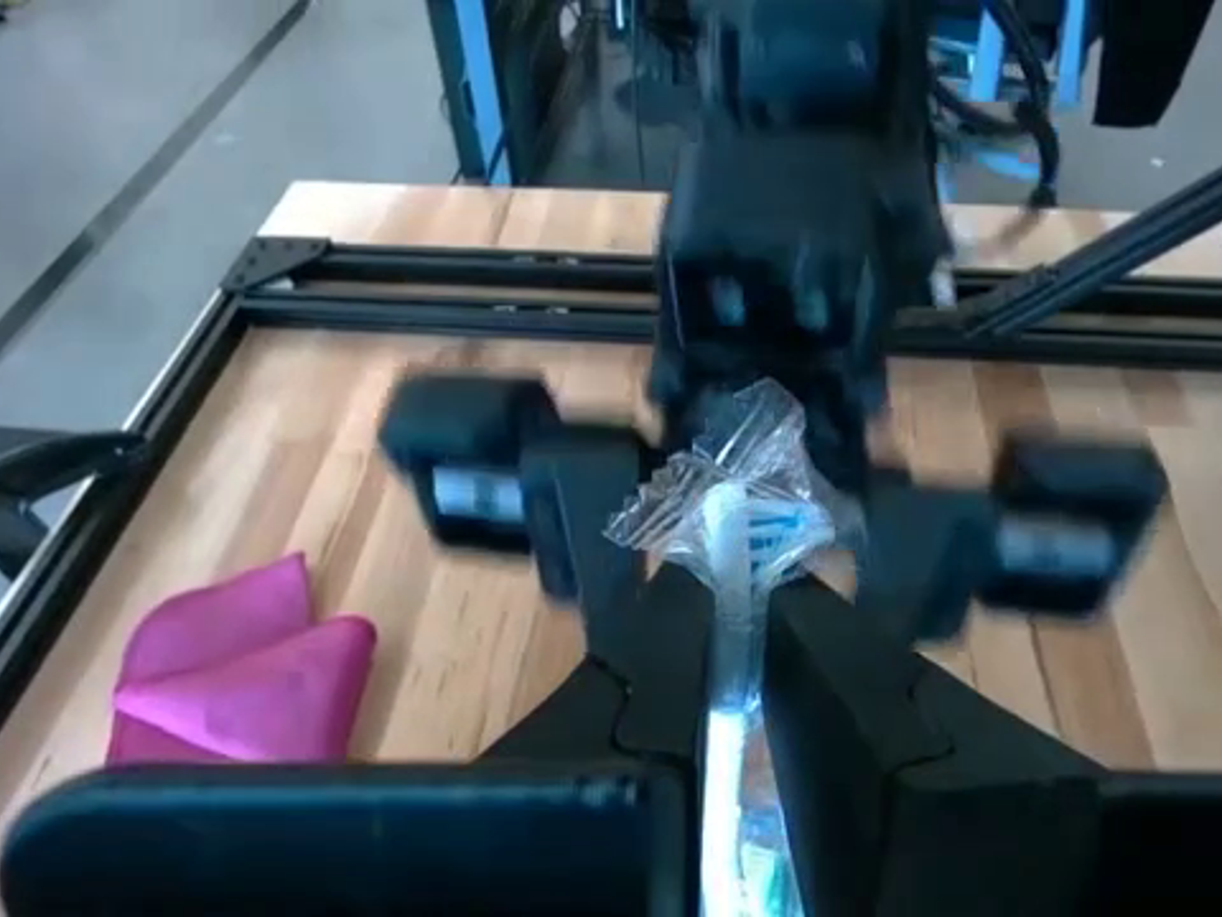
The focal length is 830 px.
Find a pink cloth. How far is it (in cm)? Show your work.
Pixel: (240, 676)
Edge pixels: (123, 658), (370, 658)
Apparent size = 370 - 123 = 247 px
Real size ≈ 12.4 cm
Depth = focal length × real size / apparent size = 830 × 12.4 / 247 = 41.7 cm
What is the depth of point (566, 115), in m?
2.389
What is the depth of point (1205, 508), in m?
0.472
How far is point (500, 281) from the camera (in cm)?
60.6
